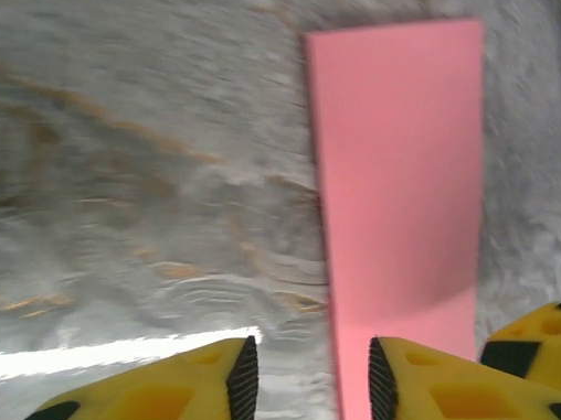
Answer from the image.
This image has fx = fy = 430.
**Question:** Does point (395, 49) lie beyond 130 millimetres of the camera? Write 1 for yes and 0 for no.
**Answer:** 1

**Question:** Which one's further back, point (441, 172) or point (168, 33)?
**Answer:** point (441, 172)

**Question:** Which is the closer of the two, point (509, 256) or point (107, 202)?
**Answer:** point (107, 202)

**Question:** Range to point (101, 266)?
**Answer:** 124 millimetres

**Question:** How far back from the lens is point (125, 332)?
**Answer:** 132 millimetres

**Question:** Estimate the real-world distance between point (107, 202) and point (168, 33).
**Answer:** 48 millimetres

**Question:** Find the distance between point (395, 49) and point (125, 332).
**Answer:** 134 millimetres

